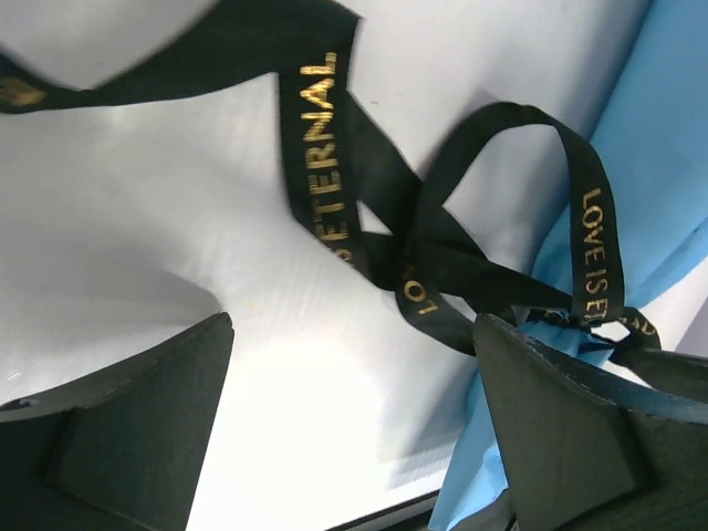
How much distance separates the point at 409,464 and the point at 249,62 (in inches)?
10.07

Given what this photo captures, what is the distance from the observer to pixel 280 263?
156mm

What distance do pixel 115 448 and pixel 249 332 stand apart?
84 millimetres

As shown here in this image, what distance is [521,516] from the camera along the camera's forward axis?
10.7 cm

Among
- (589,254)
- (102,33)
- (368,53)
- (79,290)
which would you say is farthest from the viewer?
(589,254)

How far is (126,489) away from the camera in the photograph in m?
0.082

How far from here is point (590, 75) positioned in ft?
0.726

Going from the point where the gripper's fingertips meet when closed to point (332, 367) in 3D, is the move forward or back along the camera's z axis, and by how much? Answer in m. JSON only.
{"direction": "forward", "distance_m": 0.048}

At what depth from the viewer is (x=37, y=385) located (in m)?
0.124

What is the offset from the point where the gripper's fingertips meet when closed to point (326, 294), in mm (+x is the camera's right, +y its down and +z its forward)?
(-10, -8, 27)

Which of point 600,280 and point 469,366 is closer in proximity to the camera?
point 600,280

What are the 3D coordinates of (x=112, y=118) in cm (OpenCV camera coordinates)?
(-6.1, -3.8, 10.7)

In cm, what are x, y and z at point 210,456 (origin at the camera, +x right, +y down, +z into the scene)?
(-5.9, 7.5, 17.6)

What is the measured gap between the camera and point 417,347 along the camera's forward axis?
23.3 centimetres

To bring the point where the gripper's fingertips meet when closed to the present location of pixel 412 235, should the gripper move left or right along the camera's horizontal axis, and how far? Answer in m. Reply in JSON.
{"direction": "right", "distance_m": 0.025}

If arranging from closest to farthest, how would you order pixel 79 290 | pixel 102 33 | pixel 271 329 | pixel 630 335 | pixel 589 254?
pixel 102 33
pixel 79 290
pixel 271 329
pixel 589 254
pixel 630 335

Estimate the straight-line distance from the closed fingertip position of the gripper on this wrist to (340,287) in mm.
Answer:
32

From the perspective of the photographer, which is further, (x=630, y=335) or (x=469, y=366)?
(x=469, y=366)

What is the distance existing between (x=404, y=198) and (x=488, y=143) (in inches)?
2.06

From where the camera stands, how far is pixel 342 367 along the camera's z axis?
202 mm

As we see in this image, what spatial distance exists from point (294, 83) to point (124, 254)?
7.1 cm

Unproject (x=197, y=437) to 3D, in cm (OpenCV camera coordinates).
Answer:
(-4.3, 4.5, 11.6)

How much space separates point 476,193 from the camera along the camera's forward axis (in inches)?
8.10

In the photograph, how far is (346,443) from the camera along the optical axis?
23.1 centimetres

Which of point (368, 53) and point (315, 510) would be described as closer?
point (368, 53)

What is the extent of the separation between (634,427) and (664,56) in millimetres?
196

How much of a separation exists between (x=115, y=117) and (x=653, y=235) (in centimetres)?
23.0
